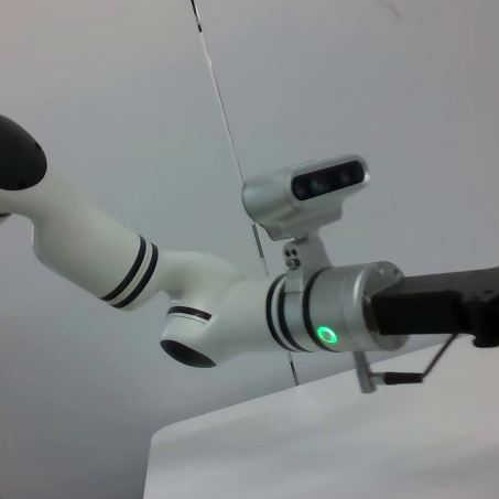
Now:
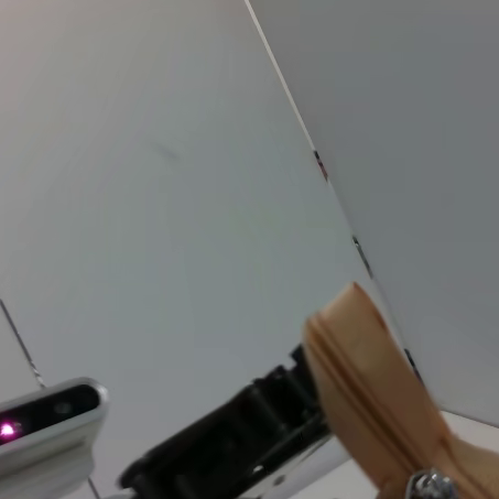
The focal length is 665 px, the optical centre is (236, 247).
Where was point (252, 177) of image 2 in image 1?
[467, 48]
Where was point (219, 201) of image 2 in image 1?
[431, 64]
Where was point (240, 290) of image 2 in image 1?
[433, 152]
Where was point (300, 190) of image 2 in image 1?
out of view
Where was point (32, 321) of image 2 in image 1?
[248, 141]
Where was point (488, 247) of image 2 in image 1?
out of view
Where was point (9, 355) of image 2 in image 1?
[225, 166]
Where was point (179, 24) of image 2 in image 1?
out of view
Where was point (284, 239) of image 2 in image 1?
[485, 112]
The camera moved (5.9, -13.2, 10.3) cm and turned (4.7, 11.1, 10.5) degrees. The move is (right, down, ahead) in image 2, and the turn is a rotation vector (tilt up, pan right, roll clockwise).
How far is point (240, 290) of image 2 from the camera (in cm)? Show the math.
Same point in image 1: (433, 152)
Lens distortion: small
Without the rotation = (433, 152) rotated by (-4.7, -11.1, -10.5) degrees = (284, 188)
Shift in y = 188 - 290 = -102 px
Pixels from centre = 188 - 247 = -59 px
Depth = (focal length * move down - pixels from centre * move ahead) / shift = (665 * (-13.2) - (-59) * 10.3) / (-102) = (-8778 - (-607.7)) / (-102) = -8170.3 / (-102) = 80.1 cm
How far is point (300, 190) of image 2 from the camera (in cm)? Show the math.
Same point in image 1: out of view, so can't triangulate
Estimated depth ≈ 84.3 cm
